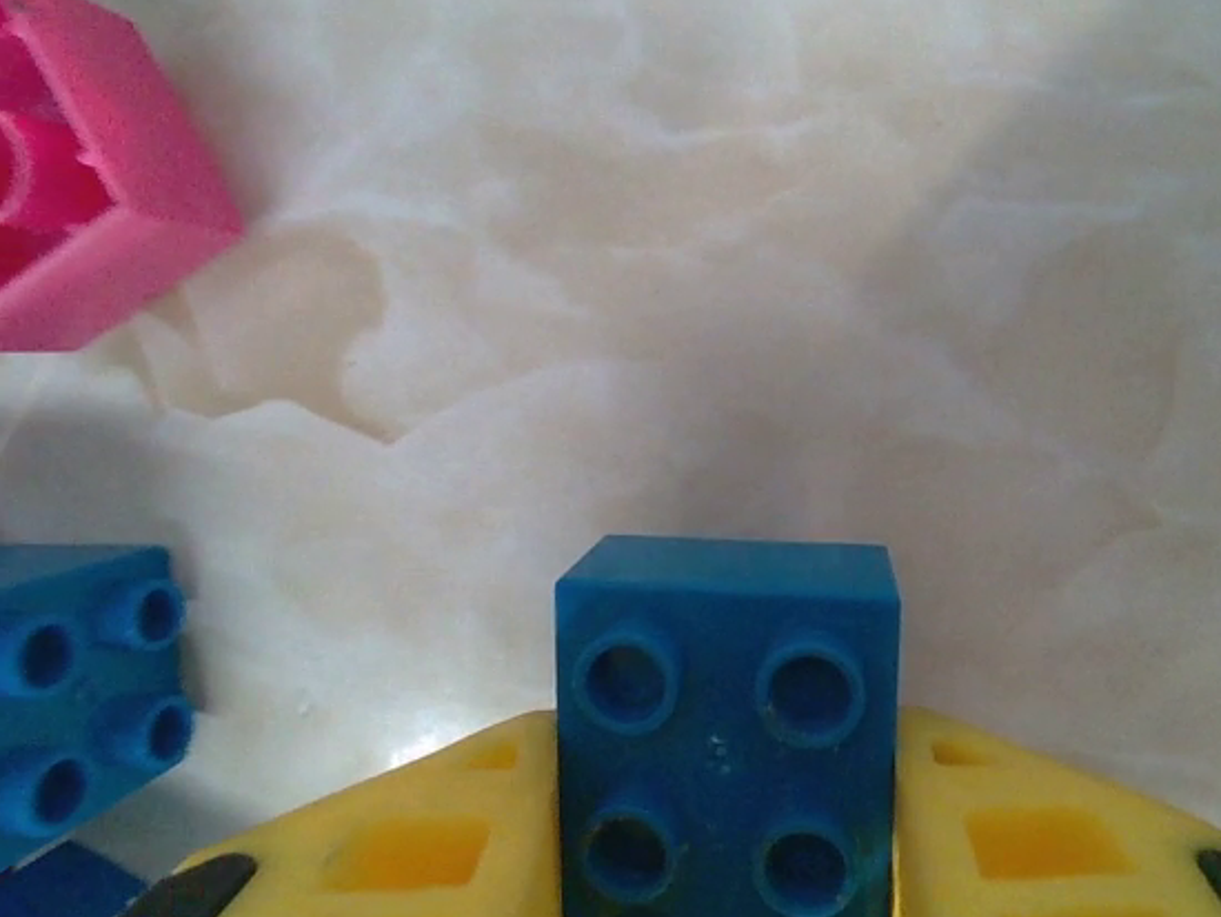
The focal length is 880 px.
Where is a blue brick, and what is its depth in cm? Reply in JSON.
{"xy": [729, 667], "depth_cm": 7.8}
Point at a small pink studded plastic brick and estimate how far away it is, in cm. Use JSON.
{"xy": [112, 205], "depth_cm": 10.1}
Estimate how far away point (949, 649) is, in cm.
10.5
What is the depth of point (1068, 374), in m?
0.100
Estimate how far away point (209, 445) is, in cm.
12.0
